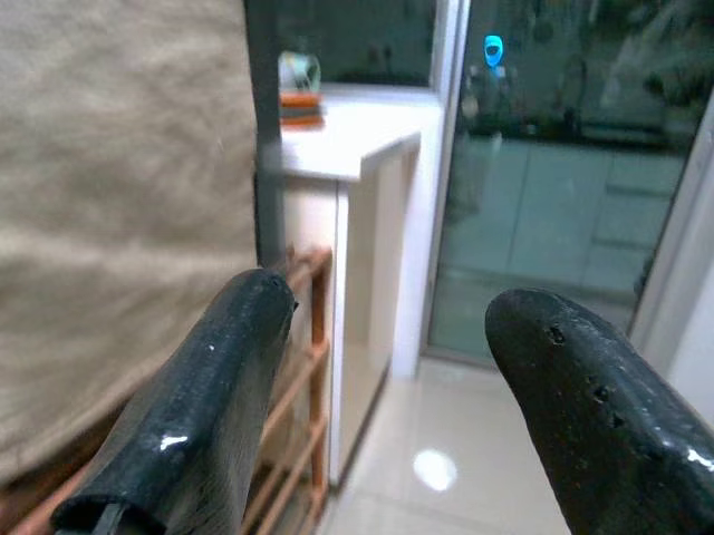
Identify the one closer to the camera: point <280, 493> or point <434, 95>. -> point <280, 493>
What is the depth separation between point <580, 366> and point <237, 259>, the farther of the two? Round it. -> 43 cm
Could you estimate how far point <220, 370> is from the camera? Round it. -> 6 cm
Which is further off, point <382, 437> or point <83, 25>? -> point <382, 437>
distance from point <580, 366> to point <220, 370>? Round it. -> 5 cm
Kindly provide the distance between point <434, 95> and point <382, 437>. Round it. -> 87 cm
